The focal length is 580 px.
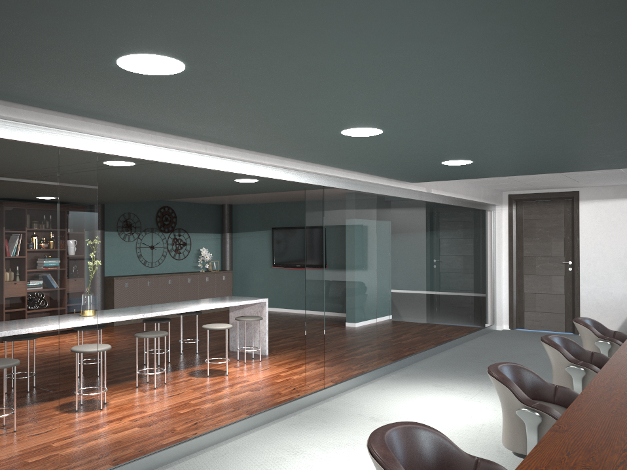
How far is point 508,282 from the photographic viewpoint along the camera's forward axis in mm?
9215

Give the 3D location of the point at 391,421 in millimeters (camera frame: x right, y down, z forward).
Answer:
(602, 1433, 4460)

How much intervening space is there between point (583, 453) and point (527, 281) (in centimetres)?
772

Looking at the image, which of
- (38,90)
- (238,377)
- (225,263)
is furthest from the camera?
(225,263)

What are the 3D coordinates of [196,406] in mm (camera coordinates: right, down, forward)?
(-993, 1447, 4885)

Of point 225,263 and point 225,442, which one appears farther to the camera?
point 225,263

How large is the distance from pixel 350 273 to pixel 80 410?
293 centimetres

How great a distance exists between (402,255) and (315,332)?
1.83 metres

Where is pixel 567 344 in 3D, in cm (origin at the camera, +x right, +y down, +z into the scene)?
(168, 72, 384)

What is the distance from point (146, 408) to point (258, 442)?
51.6 inches

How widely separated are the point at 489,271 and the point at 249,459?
20.5 feet

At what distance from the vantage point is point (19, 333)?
2.85 m

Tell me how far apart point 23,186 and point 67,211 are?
274 millimetres

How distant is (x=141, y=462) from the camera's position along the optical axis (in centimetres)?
342

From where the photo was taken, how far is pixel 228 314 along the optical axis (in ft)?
37.1

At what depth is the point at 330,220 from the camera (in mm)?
5215

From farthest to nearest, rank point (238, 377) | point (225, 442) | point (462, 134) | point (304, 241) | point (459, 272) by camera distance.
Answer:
point (304, 241) → point (459, 272) → point (238, 377) → point (225, 442) → point (462, 134)

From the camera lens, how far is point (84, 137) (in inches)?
124

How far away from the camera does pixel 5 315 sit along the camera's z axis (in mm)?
2790

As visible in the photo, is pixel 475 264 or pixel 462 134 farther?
pixel 475 264

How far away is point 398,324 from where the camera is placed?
6.34 metres

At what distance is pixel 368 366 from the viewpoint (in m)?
5.76

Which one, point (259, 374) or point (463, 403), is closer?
point (463, 403)
